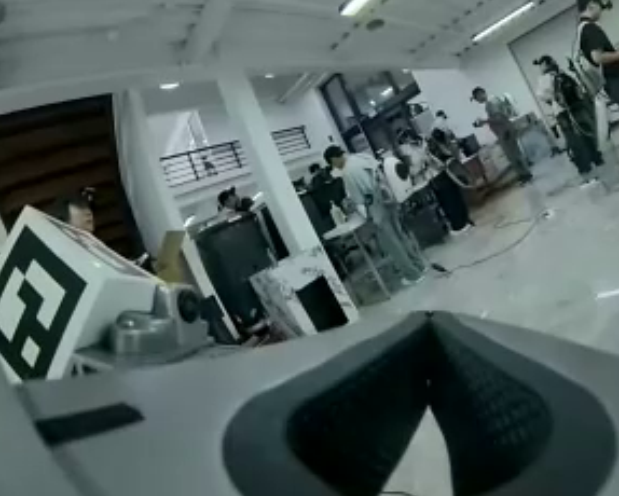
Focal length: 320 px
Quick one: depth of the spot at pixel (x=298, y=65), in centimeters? 356
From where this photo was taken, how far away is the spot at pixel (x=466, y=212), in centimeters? 381
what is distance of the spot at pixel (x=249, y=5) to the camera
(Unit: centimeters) 256
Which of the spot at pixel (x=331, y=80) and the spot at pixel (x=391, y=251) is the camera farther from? spot at pixel (x=331, y=80)
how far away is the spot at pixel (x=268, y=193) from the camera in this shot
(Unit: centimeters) 311
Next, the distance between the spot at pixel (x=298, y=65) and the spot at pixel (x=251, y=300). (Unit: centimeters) 262
